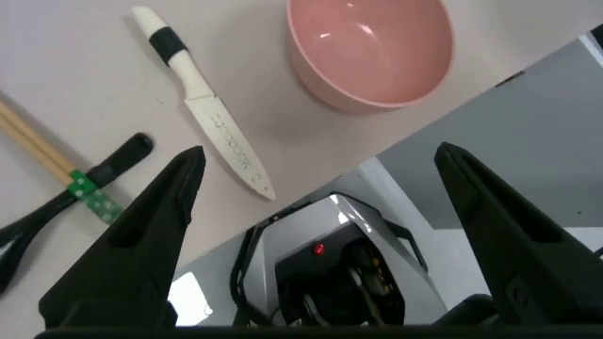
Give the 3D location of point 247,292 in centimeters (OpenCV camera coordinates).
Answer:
(-14.0, 32.3, 83.4)

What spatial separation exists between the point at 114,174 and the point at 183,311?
82.9cm

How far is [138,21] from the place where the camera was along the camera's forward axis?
274 millimetres

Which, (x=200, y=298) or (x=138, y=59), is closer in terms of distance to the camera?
(x=138, y=59)

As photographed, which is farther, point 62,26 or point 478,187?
point 62,26

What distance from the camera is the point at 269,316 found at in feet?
2.66

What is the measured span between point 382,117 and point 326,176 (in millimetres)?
94

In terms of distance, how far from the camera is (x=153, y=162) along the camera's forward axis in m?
0.26

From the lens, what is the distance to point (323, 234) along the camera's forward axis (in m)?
0.87

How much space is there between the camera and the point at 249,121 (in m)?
0.29

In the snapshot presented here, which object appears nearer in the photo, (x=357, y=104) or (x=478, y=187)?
(x=478, y=187)

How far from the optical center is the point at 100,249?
0.08m

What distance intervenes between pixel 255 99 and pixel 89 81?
0.14m

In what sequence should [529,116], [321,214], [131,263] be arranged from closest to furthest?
[131,263] → [529,116] → [321,214]

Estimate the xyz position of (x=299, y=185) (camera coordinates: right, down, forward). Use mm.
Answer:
(0, 11, 292)

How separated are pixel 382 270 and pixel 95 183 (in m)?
0.84

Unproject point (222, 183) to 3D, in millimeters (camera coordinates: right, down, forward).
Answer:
(-68, 9, 274)

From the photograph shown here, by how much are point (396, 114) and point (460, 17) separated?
0.574 ft

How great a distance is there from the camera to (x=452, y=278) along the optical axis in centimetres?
118.8

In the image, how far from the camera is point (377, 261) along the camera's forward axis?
915mm

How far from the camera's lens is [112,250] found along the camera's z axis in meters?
0.08

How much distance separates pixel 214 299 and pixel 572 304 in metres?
1.03

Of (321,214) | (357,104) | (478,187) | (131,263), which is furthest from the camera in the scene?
(321,214)
